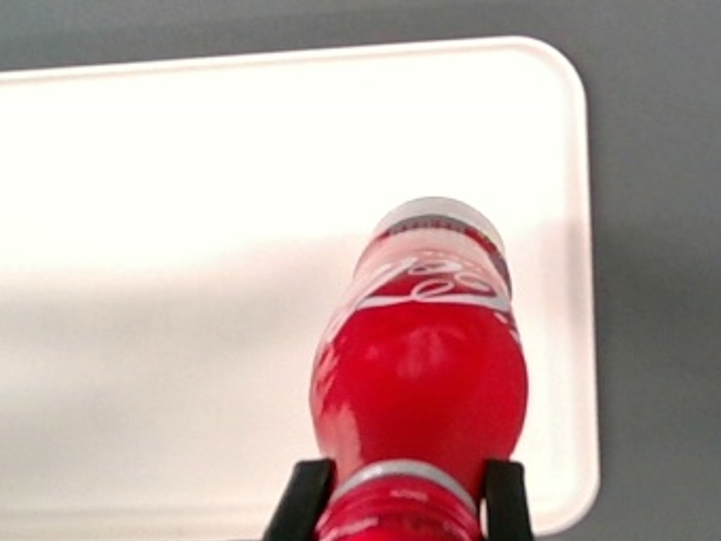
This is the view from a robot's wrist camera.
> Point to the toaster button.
The camera can't see the toaster button from here.
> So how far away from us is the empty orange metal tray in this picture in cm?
I can't see the empty orange metal tray here.
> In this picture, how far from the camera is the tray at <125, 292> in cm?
45.8 centimetres.
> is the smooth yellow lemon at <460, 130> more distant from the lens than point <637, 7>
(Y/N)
I don't see any smooth yellow lemon in this image.
